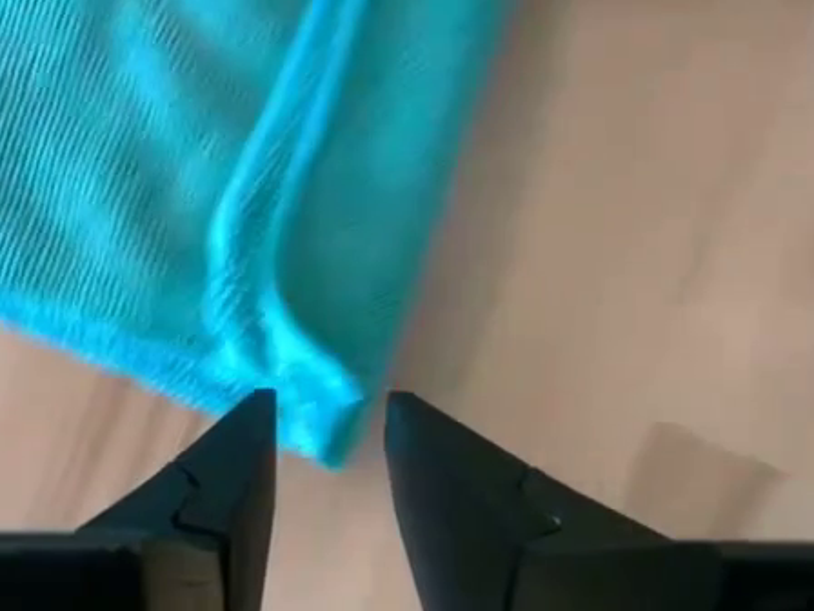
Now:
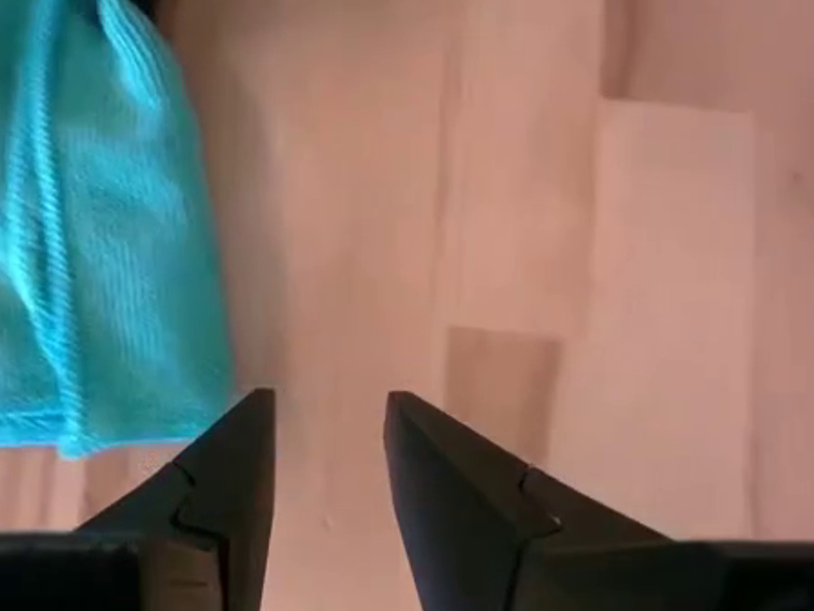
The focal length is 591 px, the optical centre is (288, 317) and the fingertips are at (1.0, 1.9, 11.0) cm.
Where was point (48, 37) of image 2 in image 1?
out of view
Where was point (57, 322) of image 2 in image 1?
[235, 279]
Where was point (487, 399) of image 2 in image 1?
[671, 506]
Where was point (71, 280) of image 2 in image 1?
[276, 249]
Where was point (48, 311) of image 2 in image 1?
[234, 266]
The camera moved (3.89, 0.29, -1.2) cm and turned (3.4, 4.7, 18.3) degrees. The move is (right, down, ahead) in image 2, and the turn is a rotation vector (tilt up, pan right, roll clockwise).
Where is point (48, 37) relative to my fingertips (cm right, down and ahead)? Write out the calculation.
Match in image 1: out of view, so can't triangulate
Depth by eye ≈ 15.0 cm
Right of the camera = (x - centre x) × depth / focal length = (48 - 288) × 15.0 / 591 = -6.1 cm
Down from the camera = (y - centre y) × depth / focal length = (37 - 317) × 15.0 / 591 = -7.1 cm
From the fingertips = (right, down, depth) - fingertips = (-6.1, -7.1, 15.0) - (1.0, 1.9, 11.0) = (-7.1, -9.0, 4.0) cm
If I closed now, would that point be between the fingertips? no
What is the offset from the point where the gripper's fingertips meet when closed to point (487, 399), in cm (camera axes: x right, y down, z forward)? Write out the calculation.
Match in image 1: (671, 506)
Lens distortion: small
Corrected for the turn = (671, 506) rotated by (-3.4, -4.7, -18.3) degrees = (654, 415)
Disparity in x = 654 - 487 = 167 px
Pixels from centre = 654 - 288 = 366 px
Depth = (focal length × move right - pixels from centre × move ahead) / disparity = (591 × 3.89 - 366 × (-1.2)) / 167 = (2298.99 - (-439.2)) / 167 = 2738.19 / 167 = 16.4 cm
Right of the camera = (x - centre x) × depth / focal length = (487 - 288) × 16.4 / 591 = 5.5 cm
Down from the camera = (y - centre y) × depth / focal length = (399 - 317) × 16.4 / 591 = 2.3 cm
From the fingertips = (right, down, depth) - fingertips = (5.5, 2.3, 16.4) - (1.0, 1.9, 11.0) = (4.5, 0.4, 5.4) cm
If I closed now, would that point be between the fingertips? no
